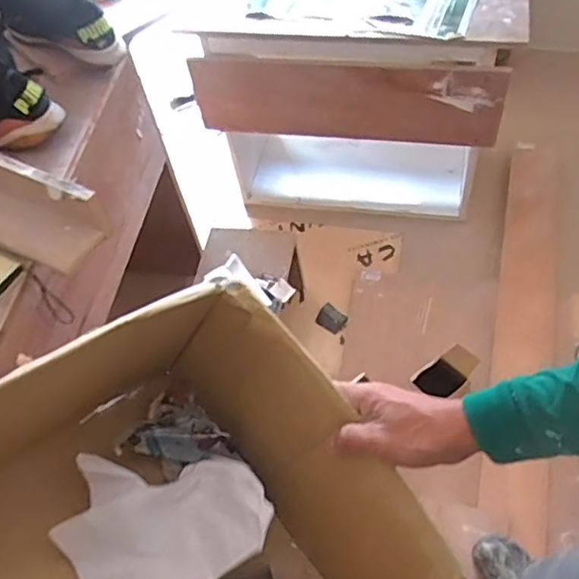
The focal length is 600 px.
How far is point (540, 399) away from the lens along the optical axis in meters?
0.447

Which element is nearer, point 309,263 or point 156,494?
point 156,494

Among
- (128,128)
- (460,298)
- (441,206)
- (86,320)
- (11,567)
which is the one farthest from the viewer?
(441,206)

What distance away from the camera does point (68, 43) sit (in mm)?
1153

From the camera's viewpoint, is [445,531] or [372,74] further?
[372,74]

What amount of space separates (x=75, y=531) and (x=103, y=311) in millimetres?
685

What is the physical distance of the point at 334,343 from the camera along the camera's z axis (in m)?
1.603

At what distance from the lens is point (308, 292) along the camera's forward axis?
1.680 metres

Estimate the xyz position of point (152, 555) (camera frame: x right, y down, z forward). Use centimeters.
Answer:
(-12.5, 24.5, 53.9)

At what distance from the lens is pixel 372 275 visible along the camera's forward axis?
1656 mm

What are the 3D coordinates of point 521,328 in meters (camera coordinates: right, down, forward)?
(0.623, 0.106, 1.571)

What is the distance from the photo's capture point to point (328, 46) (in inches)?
55.65

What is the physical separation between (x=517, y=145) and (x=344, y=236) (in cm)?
60.3

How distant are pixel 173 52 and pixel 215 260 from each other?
0.889m

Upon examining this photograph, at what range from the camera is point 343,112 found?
5.083 ft

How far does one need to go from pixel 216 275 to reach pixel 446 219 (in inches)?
29.39

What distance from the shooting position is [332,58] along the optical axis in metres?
1.429

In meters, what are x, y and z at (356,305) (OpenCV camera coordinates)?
(0.188, 0.047, 1.636)

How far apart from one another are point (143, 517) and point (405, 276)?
48.21 inches

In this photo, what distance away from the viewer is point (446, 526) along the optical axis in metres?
1.240

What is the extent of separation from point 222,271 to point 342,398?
36.77 inches

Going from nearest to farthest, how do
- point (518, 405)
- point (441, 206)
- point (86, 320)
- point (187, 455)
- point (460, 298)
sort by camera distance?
point (518, 405)
point (187, 455)
point (86, 320)
point (460, 298)
point (441, 206)

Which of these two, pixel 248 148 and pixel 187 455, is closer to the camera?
pixel 187 455
